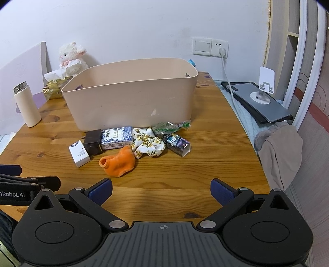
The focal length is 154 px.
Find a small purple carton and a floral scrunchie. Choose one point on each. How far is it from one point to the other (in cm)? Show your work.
Small purple carton: at (178, 143), depth ≈ 27.3 cm
Floral scrunchie: at (149, 143), depth ≈ 27.3 cm
Difference in the image plane ≈ 5.1 cm
Depth difference = 27.3 − 27.3 = 0.0 cm
Straight-line distance = √(difference in the image plane² + depth difference²) = √(5.1² + 0.0²) = 5.1 cm
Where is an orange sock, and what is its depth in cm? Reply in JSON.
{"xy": [118, 162], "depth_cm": 24.2}
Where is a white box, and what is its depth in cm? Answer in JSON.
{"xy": [79, 153], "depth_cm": 27.0}
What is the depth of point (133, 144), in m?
0.277
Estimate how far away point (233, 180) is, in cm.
23.9
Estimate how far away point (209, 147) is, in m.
0.297
